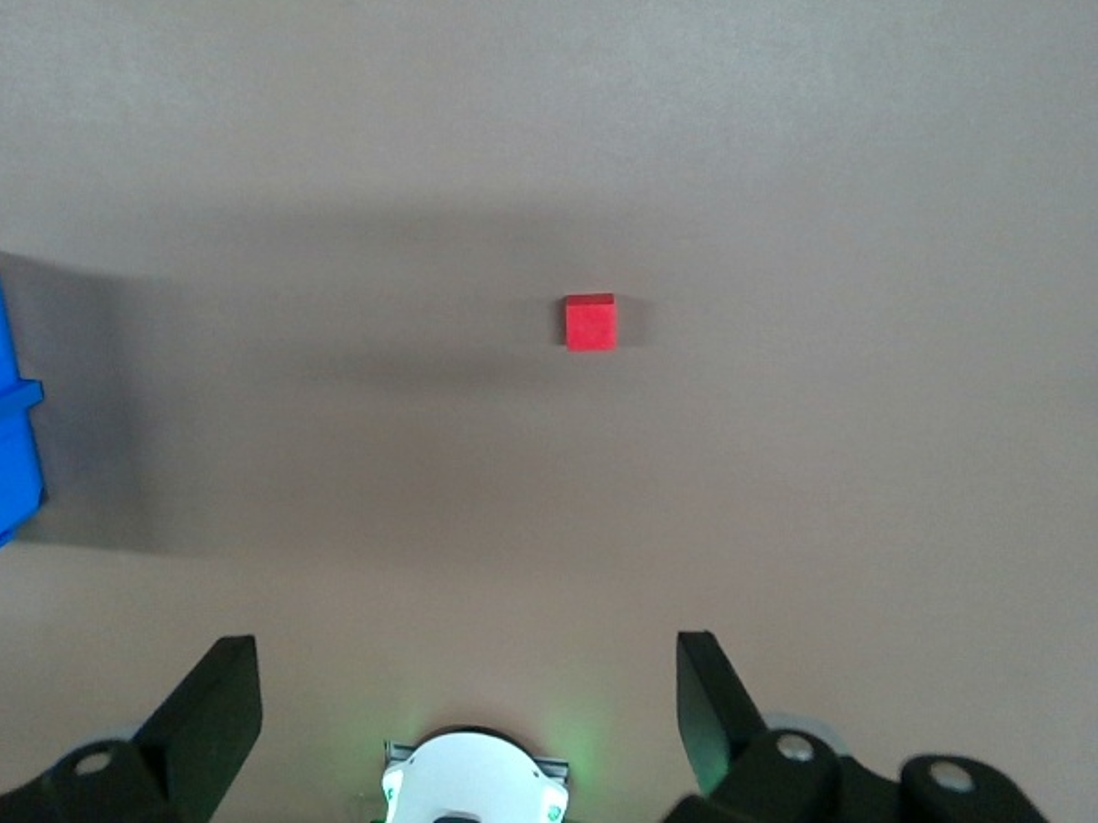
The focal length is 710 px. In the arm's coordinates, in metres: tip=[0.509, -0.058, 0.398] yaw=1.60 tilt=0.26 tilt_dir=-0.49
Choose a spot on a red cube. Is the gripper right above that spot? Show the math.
Red cube: at (591, 314)
Spot straight below the gripper: (563, 287)
Offset right in the picture ≈ 0.022 m
Offset up in the picture ≈ -0.013 m
Picture right, in the arm's axes = (cos(yaw), sin(yaw)) = (cos(1.60), sin(1.60)) = (-0.029, 1.000)
Picture up, in the arm's axes = (-sin(yaw), cos(yaw)) = (-1.000, -0.029)
Move = offset right · picture right + offset up · picture up = 0.022 · (-0.029, 1.000) + (-0.013) · (-1.000, -0.029) = (0.012, 0.022) m
Target = tip + move = (0.509, -0.058) + (0.012, 0.022) = (0.521, -0.036) m
Distance to move = √(0.012² + 0.022²) = 0.025 m
Lined up (within 0.02 m)? 0.025 ≥ 0.02, so no
